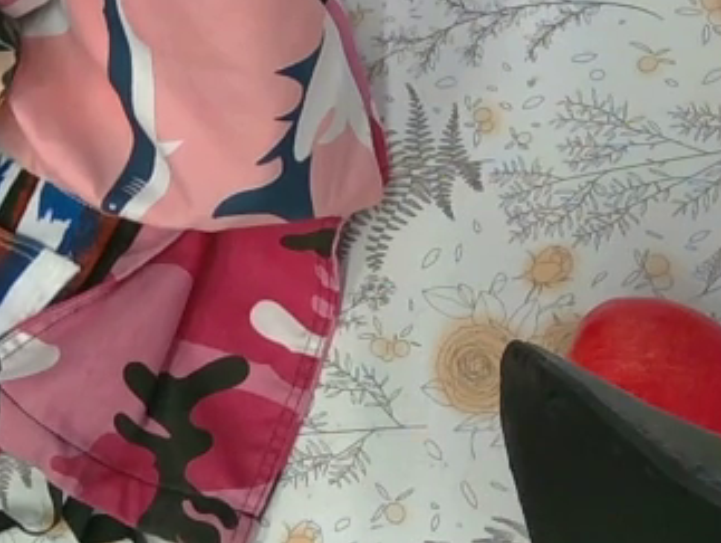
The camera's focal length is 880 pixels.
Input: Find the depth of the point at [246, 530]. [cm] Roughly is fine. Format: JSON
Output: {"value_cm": 42}
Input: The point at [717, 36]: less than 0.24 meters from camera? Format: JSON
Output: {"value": false}
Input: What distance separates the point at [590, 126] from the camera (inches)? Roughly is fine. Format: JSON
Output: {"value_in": 17}
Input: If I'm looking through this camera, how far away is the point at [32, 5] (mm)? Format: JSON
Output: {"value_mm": 386}
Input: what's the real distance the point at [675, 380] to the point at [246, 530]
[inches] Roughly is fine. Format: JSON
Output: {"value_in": 8}
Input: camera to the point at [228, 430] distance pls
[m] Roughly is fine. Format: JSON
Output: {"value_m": 0.43}
